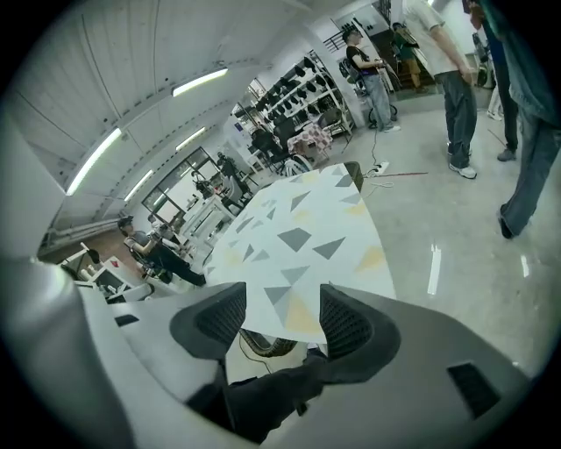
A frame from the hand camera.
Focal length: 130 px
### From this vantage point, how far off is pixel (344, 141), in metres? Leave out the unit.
2.385

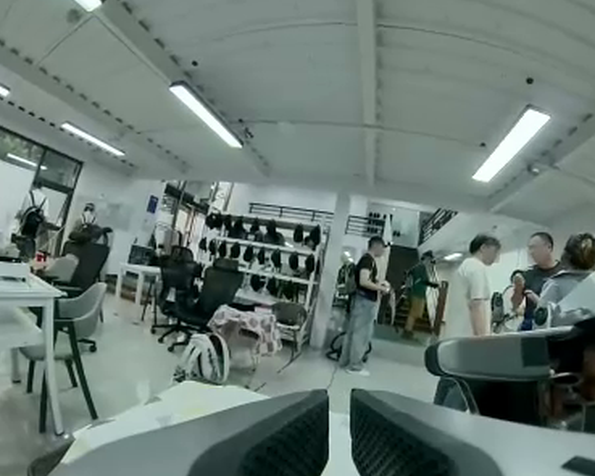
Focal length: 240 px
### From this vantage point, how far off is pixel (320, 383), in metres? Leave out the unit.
2.325

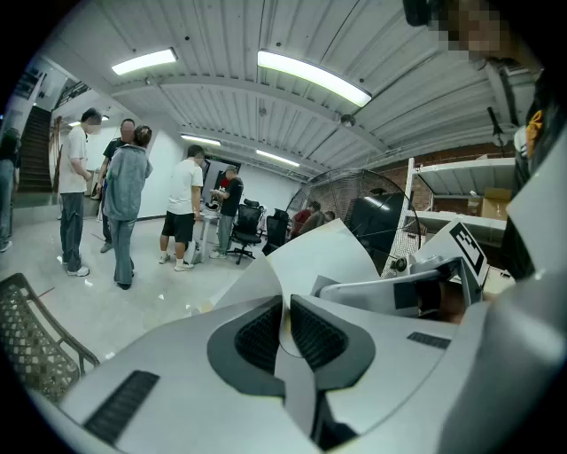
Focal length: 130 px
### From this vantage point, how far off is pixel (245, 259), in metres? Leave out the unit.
2.606

